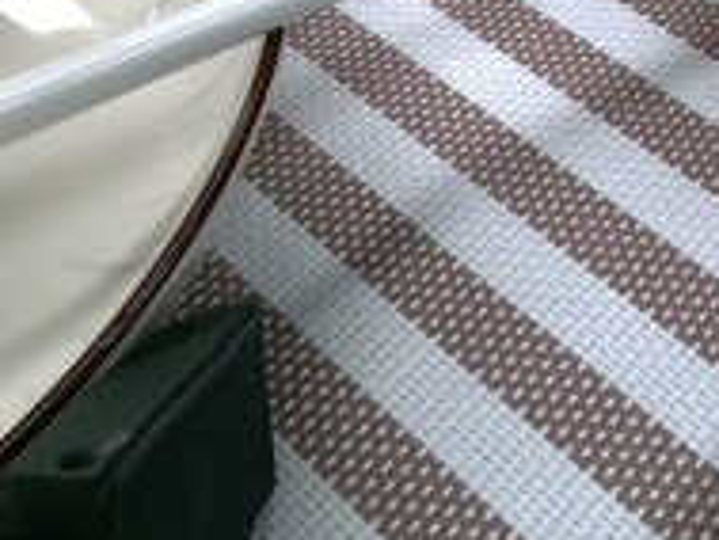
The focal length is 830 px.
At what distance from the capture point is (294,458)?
0.105 m

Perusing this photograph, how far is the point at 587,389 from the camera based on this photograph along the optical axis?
103 mm

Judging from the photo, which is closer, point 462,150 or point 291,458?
point 291,458

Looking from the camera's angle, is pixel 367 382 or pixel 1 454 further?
pixel 367 382

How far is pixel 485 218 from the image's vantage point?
119 millimetres

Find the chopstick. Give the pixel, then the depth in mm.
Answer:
(169, 39), 94 mm

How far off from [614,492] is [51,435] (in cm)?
6.2

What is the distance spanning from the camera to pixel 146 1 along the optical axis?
0.452ft

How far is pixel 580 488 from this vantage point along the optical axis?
0.097 metres

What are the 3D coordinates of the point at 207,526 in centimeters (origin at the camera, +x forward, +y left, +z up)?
(7.7, 1.3, -2.3)

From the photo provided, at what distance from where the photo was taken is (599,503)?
3.75 inches

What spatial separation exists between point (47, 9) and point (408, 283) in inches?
2.96

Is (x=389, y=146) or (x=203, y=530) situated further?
(x=389, y=146)

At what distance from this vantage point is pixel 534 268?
114 millimetres

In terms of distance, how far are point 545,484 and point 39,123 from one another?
69 millimetres

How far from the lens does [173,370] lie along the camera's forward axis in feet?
0.258

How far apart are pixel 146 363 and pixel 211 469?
11 mm

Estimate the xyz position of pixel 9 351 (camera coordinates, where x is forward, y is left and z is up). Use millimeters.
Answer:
(109, 42, -10)
